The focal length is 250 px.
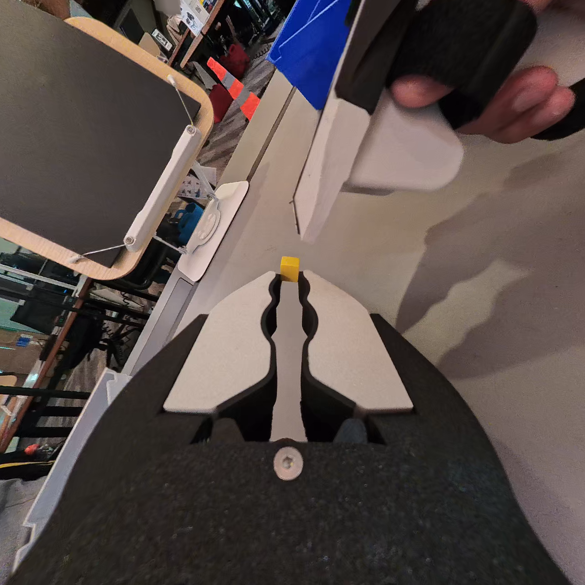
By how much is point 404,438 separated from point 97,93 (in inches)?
21.04

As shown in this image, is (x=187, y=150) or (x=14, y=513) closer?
(x=187, y=150)

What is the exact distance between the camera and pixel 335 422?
71mm

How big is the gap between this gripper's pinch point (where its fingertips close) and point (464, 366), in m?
0.12

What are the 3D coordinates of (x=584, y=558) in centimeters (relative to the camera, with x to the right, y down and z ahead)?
(12.1, 11.1, 10.2)

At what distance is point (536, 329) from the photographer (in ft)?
0.45

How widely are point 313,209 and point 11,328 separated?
6.55m

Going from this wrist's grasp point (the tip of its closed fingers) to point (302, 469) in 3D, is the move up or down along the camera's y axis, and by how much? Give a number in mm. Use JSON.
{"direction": "down", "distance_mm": 45}

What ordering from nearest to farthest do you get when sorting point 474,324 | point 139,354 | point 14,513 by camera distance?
point 474,324 → point 139,354 → point 14,513

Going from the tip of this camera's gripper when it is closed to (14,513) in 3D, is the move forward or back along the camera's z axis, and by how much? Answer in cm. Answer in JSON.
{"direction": "forward", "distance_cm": 62.4}

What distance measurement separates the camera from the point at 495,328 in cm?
14.9

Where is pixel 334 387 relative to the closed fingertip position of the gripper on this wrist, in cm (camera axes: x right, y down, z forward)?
(1.3, 3.6, -7.5)

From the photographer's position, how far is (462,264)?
17.5cm

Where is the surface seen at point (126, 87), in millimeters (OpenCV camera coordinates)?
(-243, -301, 360)

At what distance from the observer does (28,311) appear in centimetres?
243.2

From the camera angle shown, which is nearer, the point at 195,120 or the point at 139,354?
the point at 195,120

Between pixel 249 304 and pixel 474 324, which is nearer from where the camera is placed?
pixel 249 304

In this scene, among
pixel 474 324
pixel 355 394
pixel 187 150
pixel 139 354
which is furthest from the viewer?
pixel 139 354

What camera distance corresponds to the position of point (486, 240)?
0.17 metres

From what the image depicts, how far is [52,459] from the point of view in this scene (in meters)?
1.00

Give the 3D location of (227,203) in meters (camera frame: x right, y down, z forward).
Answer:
(-0.135, -0.184, 0.511)

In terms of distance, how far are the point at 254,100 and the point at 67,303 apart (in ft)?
6.65

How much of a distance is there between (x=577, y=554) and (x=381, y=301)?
0.501ft

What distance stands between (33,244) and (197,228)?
0.910 feet

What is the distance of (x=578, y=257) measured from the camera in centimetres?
13.7

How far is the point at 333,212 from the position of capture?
287 millimetres

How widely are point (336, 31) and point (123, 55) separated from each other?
31.5 centimetres
